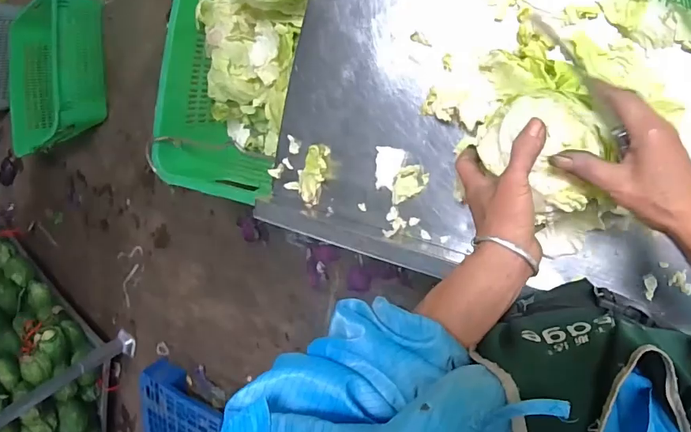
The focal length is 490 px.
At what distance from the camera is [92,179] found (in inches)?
69.02

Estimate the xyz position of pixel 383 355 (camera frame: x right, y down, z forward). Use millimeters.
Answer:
(23, 93, 318)

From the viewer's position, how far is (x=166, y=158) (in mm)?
920

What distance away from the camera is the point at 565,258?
1.573 feet

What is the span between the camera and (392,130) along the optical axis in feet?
1.761

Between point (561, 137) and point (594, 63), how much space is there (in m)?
0.124

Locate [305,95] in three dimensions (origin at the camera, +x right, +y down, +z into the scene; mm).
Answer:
(-52, -140, 565)

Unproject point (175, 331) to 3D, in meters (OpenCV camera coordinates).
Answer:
(-0.634, 0.395, 1.666)

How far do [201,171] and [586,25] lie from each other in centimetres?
74.1

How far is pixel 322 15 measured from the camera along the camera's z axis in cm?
53.4

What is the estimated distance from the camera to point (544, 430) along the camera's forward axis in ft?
0.689

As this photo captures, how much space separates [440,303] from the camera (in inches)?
14.20

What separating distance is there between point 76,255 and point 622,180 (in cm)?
213.7

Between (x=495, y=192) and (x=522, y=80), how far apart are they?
0.132 meters

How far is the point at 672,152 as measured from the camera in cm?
28.9

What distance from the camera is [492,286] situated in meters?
0.357
